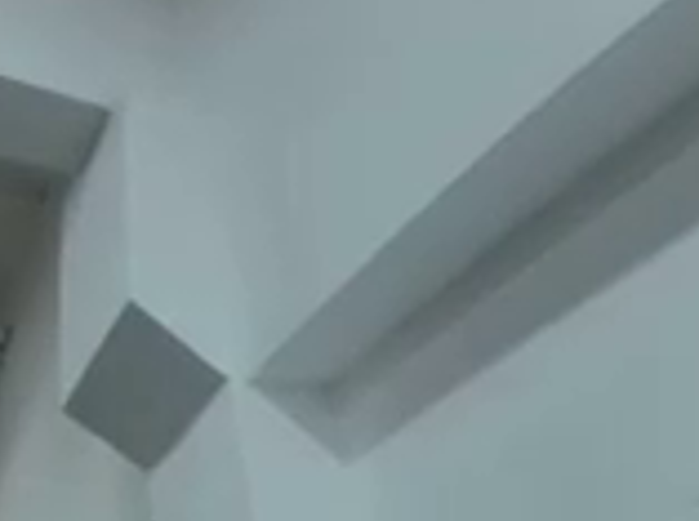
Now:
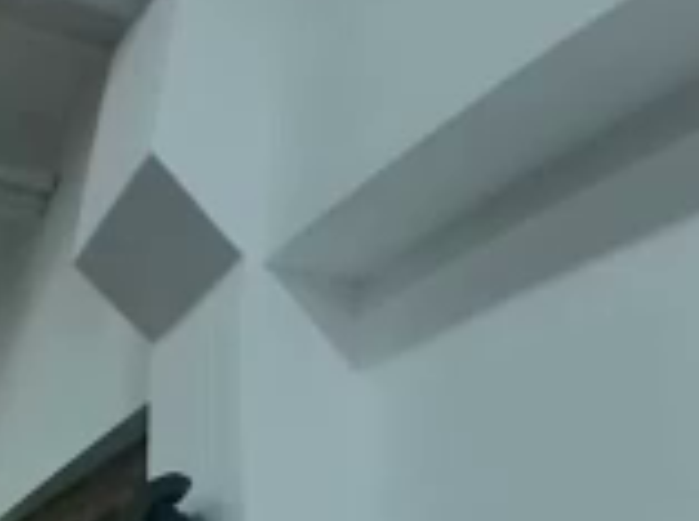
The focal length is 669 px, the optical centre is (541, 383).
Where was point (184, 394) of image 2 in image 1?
[186, 514]
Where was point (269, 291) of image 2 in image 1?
[256, 406]
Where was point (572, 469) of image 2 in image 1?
[556, 511]
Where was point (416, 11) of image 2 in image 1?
[347, 140]
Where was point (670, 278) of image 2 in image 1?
[606, 334]
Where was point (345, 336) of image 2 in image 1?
[330, 434]
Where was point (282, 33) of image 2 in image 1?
[223, 169]
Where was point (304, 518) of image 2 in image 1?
out of view
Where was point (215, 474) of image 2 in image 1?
out of view
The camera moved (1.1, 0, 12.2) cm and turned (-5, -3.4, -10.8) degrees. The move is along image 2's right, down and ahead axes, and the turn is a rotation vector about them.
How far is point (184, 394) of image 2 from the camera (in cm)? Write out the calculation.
Match in image 1: (186, 514)
Lens distortion: too large to triangulate
Depth by eye ≈ 103.6 cm
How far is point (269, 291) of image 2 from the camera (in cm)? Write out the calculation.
Match in image 1: (256, 406)
Lens distortion: too large to triangulate
Depth by eye ≈ 97.9 cm
